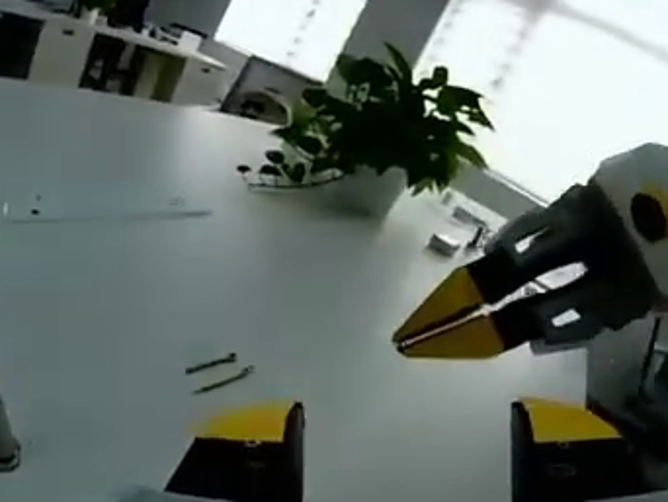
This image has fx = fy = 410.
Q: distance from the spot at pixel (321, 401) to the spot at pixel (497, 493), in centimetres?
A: ~17.4 centimetres
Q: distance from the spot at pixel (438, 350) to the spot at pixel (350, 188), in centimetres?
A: ~70.5 centimetres
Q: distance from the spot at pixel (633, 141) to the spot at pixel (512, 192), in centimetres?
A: ~82.0 centimetres
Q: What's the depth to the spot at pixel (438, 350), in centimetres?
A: ~19.0 centimetres
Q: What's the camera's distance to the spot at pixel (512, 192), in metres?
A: ~2.273 metres
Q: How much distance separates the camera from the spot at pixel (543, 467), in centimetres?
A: ~7.4 centimetres
